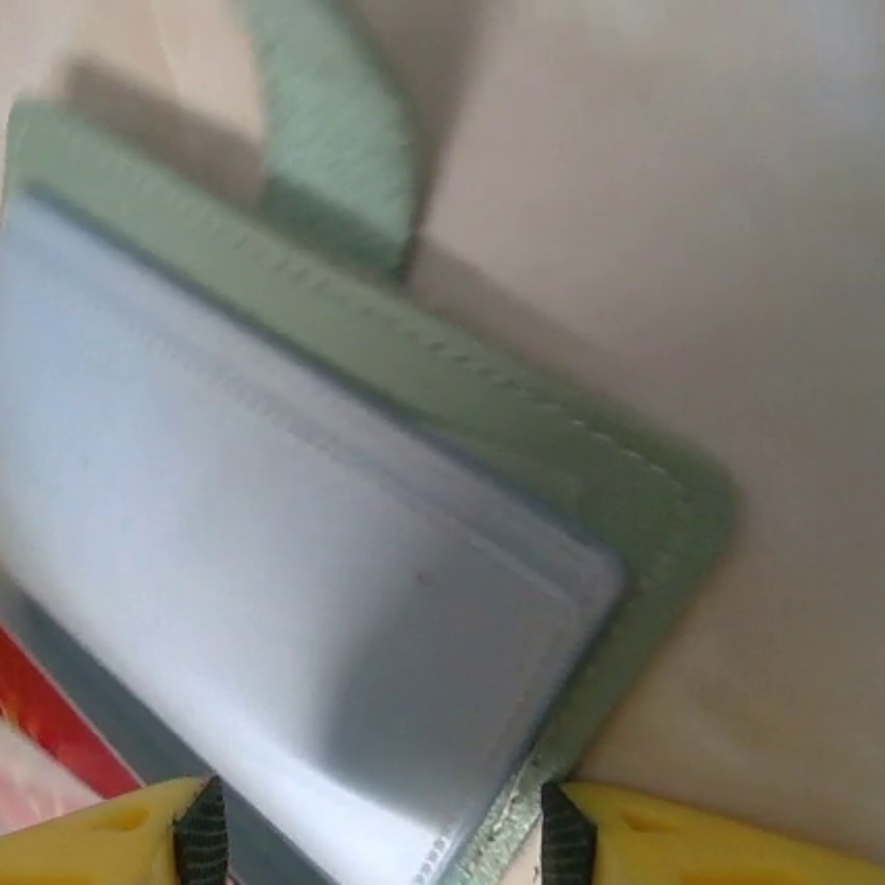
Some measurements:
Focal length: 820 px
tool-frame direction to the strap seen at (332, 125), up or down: up
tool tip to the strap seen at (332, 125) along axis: 3.0cm
